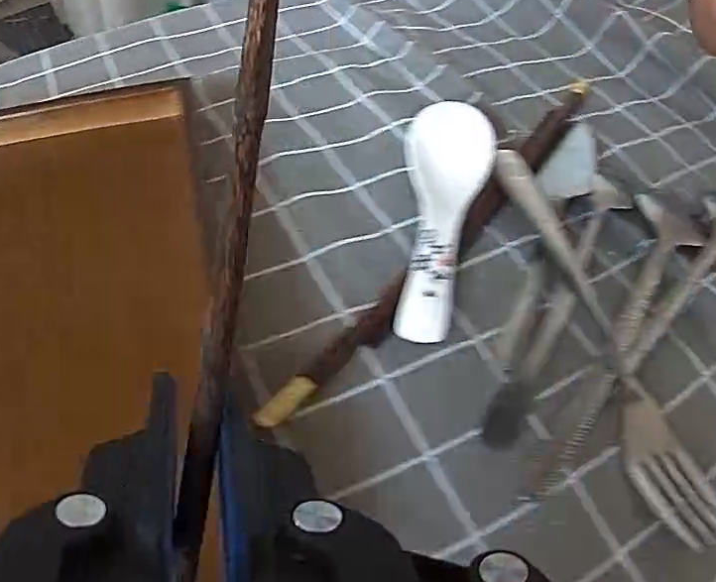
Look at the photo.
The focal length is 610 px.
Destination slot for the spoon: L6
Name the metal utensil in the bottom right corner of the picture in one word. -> Fork
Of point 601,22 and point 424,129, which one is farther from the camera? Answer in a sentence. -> Point 601,22 is more distant.
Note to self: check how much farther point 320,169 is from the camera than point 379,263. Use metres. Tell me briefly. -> Roughly 0.038 m.
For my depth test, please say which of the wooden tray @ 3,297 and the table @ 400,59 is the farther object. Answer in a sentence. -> The farther one is the table.
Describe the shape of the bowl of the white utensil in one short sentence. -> It is a rounded oval.
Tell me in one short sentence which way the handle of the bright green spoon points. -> The spoon is white, not bright green, and its handle points toward the bottom of the picture.
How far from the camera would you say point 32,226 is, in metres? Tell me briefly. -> 0.234 m, roughly.
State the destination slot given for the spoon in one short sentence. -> The spoon should go to slot L6.
